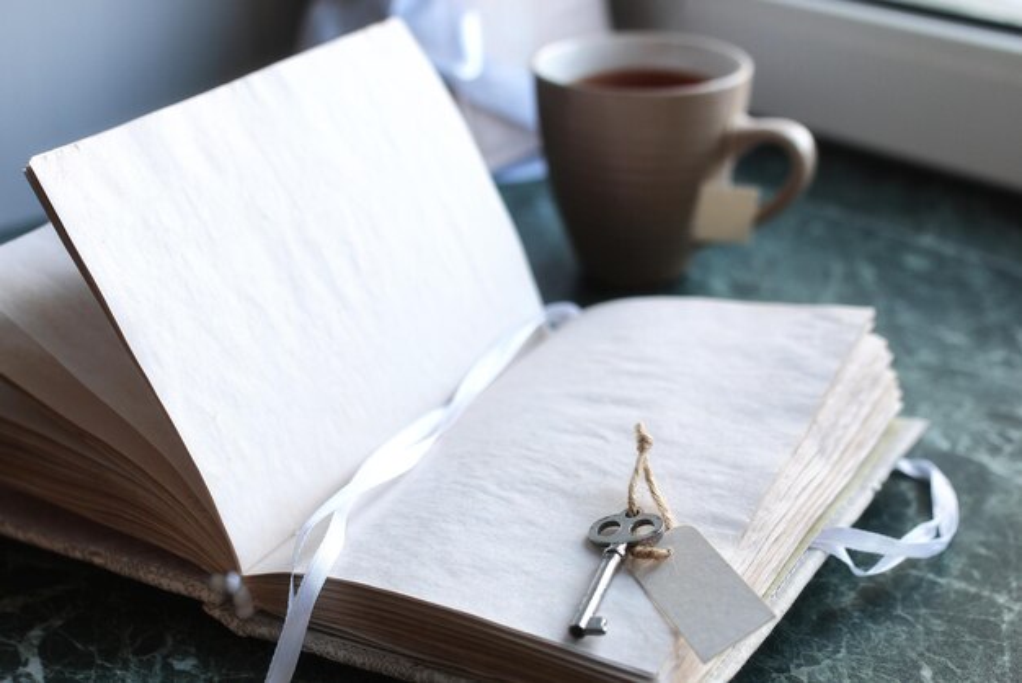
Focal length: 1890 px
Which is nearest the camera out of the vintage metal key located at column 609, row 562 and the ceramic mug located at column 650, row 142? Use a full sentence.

Looking at the vintage metal key located at column 609, row 562 and the ceramic mug located at column 650, row 142, the camera sits closer to the vintage metal key.

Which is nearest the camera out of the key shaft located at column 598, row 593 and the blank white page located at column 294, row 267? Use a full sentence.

Looking at the key shaft located at column 598, row 593 and the blank white page located at column 294, row 267, the camera sits closer to the key shaft.

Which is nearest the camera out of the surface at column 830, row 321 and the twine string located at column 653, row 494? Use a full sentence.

Looking at the surface at column 830, row 321 and the twine string located at column 653, row 494, the camera sits closer to the twine string located at column 653, row 494.

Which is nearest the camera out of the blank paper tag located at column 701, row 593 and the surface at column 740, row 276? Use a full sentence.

Looking at the blank paper tag located at column 701, row 593 and the surface at column 740, row 276, the camera sits closer to the blank paper tag located at column 701, row 593.

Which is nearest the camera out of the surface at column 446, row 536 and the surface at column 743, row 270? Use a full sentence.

Looking at the surface at column 446, row 536 and the surface at column 743, row 270, the camera sits closer to the surface at column 446, row 536.

